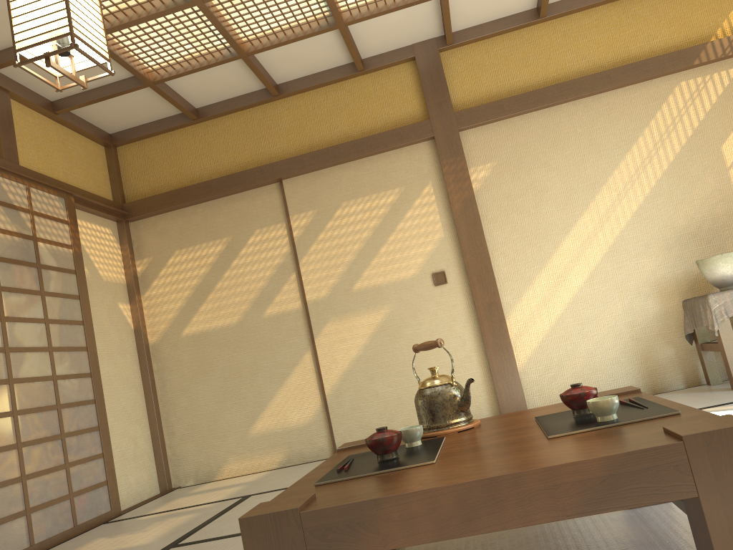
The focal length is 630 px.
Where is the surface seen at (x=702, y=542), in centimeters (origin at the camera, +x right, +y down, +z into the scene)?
(63, 50, 119)

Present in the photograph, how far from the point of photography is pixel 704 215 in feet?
14.9

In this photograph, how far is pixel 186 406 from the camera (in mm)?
5134

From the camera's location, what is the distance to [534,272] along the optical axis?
4717 millimetres

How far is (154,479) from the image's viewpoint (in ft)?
16.3

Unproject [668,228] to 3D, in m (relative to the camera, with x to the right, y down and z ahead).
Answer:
(2.18, -0.33, 4.57)

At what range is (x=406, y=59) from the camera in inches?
198

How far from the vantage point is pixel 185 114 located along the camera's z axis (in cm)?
515

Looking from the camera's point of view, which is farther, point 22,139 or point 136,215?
point 136,215

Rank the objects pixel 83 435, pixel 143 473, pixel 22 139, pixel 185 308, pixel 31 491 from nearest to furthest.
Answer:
1. pixel 31 491
2. pixel 83 435
3. pixel 22 139
4. pixel 143 473
5. pixel 185 308

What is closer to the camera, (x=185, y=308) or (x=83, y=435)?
(x=83, y=435)

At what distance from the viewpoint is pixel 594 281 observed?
4632 millimetres

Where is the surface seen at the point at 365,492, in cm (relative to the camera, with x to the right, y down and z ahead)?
(0, 45, 133)

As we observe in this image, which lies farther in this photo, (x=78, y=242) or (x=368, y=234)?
(x=368, y=234)

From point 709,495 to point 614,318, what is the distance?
364 cm

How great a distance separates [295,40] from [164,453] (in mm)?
3311

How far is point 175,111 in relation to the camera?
526cm

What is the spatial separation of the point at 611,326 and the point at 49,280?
12.7 feet

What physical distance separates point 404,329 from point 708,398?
2.08 m

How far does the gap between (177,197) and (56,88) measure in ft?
9.74

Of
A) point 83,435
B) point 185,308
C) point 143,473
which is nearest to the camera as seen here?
point 83,435

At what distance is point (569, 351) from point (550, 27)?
2480mm

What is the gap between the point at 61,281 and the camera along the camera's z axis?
4251 millimetres
